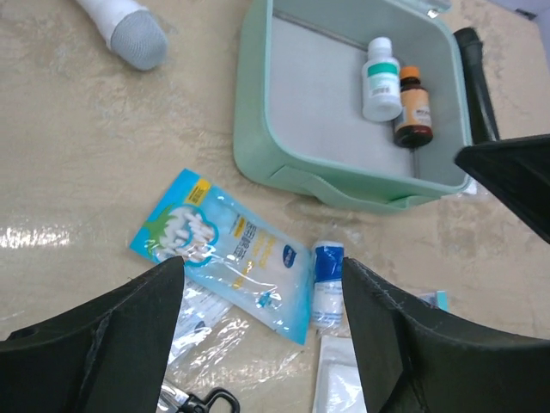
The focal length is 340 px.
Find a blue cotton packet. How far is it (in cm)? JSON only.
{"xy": [225, 249], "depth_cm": 29.6}
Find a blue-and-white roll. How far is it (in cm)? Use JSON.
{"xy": [326, 282], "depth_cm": 32.4}
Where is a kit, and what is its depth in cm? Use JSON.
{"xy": [259, 129], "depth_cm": 27.8}
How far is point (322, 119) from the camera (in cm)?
39.0
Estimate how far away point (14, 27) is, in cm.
28.4
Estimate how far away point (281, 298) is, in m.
0.31
